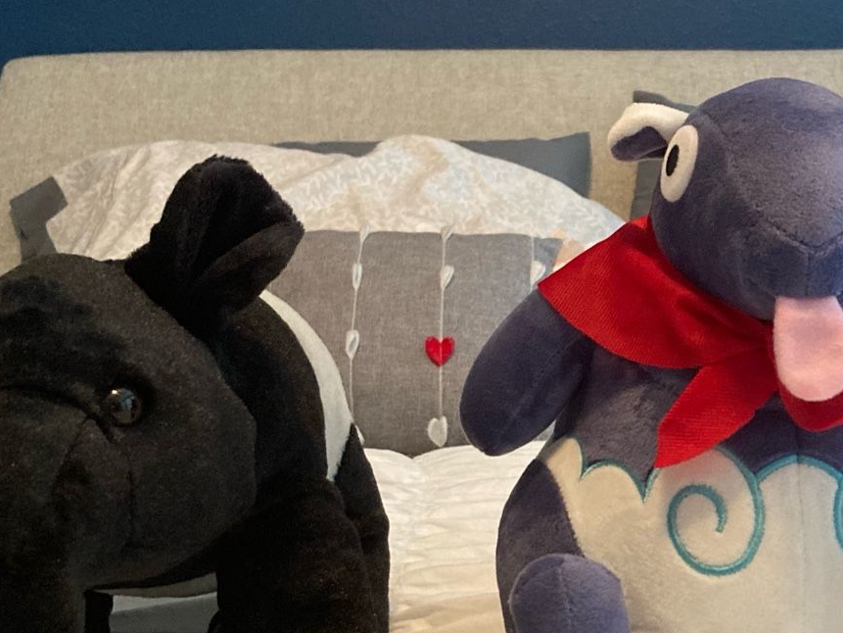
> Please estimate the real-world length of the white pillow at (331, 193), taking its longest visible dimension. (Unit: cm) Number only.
58.8
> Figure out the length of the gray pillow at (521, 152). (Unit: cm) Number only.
71.1
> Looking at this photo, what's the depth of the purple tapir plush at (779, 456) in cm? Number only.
110.1
